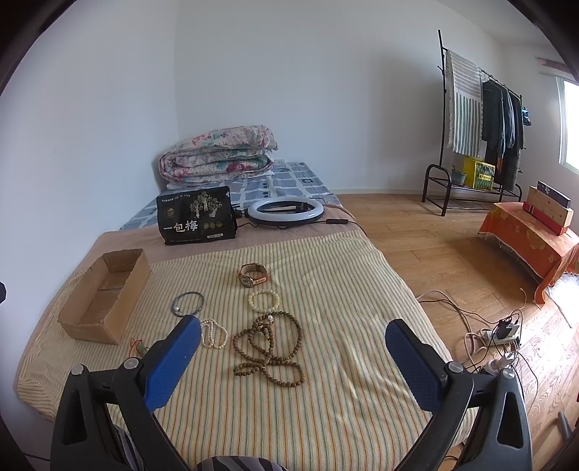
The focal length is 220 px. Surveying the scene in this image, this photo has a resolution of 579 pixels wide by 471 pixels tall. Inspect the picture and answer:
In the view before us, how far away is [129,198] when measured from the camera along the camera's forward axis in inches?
35.86

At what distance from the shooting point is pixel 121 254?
1.552 ft

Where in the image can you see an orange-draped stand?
[525, 232]

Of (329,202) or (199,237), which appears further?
(329,202)

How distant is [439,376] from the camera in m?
0.06

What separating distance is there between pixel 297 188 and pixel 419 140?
1.54 m

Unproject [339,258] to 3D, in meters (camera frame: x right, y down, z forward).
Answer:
(0.113, 0.015, 0.510)

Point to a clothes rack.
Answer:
(478,120)

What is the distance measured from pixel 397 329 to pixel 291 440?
225 mm

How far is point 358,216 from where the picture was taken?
1.54 m

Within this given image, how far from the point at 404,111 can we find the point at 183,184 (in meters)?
1.94

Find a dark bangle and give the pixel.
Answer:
[188, 303]

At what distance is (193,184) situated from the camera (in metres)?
1.25

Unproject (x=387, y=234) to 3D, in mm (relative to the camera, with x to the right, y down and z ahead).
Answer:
(605, -114, 1304)

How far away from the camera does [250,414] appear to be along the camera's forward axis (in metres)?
0.23

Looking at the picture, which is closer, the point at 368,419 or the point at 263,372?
the point at 368,419

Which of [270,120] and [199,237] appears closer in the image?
[199,237]

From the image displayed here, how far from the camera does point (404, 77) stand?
4.434 feet

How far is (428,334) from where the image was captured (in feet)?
1.06

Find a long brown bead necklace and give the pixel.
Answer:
[270,350]

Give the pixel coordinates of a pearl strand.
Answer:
(214, 333)

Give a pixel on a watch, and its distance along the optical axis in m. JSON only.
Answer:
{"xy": [252, 275], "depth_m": 0.475}

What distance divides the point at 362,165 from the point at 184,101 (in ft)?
5.34
